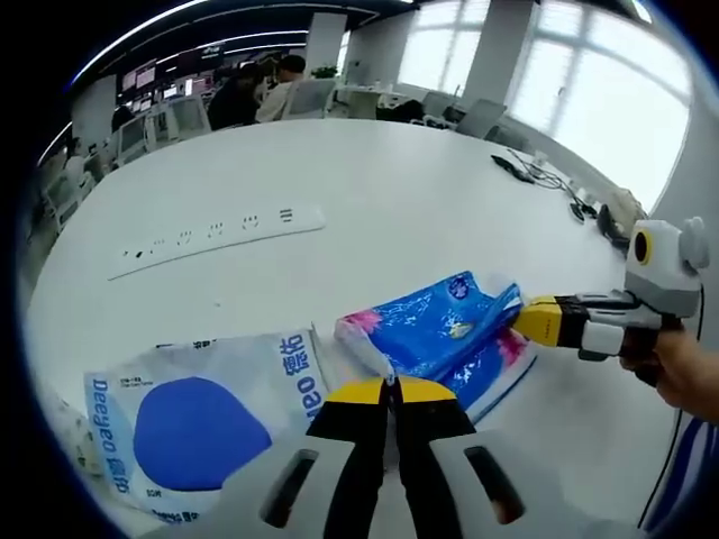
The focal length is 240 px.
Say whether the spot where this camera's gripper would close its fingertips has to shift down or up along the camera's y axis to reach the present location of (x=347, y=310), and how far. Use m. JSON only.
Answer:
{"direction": "up", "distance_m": 0.025}

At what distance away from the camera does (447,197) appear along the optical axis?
349 millimetres

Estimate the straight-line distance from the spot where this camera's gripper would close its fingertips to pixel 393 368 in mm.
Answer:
9

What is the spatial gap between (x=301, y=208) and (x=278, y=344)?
0.178 metres

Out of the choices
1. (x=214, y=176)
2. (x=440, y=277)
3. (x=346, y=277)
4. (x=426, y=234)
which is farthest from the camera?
(x=214, y=176)

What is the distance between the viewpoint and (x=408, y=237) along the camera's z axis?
0.841ft

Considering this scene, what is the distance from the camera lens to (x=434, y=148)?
55.0cm

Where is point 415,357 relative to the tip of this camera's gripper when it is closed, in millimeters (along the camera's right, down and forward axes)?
(21, -3, 9)

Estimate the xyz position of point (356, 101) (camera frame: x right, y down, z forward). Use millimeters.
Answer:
(-333, -2215, 2389)

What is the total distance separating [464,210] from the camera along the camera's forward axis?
12.97 inches

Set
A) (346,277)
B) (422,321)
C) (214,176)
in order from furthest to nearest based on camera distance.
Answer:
(214,176) → (346,277) → (422,321)

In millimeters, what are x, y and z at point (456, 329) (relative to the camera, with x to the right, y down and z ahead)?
(50, 35, 154)

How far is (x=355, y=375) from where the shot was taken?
14.7cm

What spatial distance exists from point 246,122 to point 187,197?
1601mm

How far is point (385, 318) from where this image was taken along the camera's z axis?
0.502 feet

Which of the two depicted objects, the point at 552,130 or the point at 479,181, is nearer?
the point at 479,181

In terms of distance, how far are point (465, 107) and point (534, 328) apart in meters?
2.925

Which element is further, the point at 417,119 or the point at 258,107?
the point at 417,119

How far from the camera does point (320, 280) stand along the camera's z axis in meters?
0.196

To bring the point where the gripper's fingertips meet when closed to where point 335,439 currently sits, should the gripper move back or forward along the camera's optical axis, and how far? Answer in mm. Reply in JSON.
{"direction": "back", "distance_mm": 63}

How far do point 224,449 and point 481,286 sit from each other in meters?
0.250

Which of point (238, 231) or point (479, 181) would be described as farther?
point (479, 181)

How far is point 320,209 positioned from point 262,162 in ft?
0.657

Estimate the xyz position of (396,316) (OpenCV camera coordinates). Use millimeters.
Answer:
(9, 26, 156)

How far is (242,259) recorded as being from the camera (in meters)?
0.193

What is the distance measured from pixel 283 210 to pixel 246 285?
0.115 meters

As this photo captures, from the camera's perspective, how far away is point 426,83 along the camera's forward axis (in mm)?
2570
